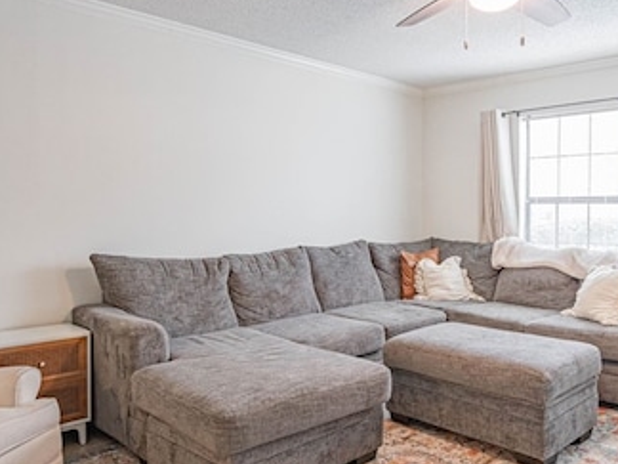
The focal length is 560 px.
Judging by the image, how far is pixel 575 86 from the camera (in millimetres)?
4416

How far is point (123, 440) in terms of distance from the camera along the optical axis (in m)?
2.97

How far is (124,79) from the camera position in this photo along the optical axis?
3676 mm

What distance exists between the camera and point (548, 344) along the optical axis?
113 inches

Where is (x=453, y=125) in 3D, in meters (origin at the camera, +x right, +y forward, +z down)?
(1.43, 5.34, -1.05)

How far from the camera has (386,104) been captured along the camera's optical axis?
526cm

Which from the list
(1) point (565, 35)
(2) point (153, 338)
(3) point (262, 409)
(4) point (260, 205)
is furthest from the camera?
(4) point (260, 205)

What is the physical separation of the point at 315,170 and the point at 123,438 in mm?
2540

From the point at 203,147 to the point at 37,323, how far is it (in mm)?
1493

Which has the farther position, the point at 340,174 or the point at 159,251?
the point at 340,174

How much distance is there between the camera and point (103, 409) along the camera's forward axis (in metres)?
3.09

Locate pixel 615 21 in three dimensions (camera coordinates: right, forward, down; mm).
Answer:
(1956, 3301, -1340)

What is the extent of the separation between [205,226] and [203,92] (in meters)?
0.93

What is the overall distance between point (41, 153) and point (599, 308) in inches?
139

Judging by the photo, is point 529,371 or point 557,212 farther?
point 557,212

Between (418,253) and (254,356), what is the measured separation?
2478 mm

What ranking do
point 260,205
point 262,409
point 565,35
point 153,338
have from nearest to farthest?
point 262,409, point 153,338, point 565,35, point 260,205

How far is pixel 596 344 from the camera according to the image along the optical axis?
3251mm

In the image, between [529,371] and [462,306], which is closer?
[529,371]

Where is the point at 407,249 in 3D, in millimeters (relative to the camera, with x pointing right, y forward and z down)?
(905, 4958, 155)

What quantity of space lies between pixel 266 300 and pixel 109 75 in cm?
170

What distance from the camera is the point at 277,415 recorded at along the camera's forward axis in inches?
89.2

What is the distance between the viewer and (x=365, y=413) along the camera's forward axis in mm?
2633
